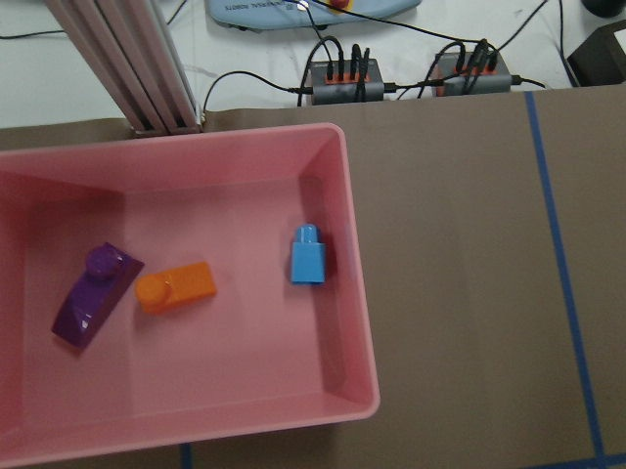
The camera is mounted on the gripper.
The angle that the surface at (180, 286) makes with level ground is 37°.
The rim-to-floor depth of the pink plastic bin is 97 mm.
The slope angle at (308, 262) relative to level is 1°.
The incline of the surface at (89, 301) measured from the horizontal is 10°.
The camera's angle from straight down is 13°.
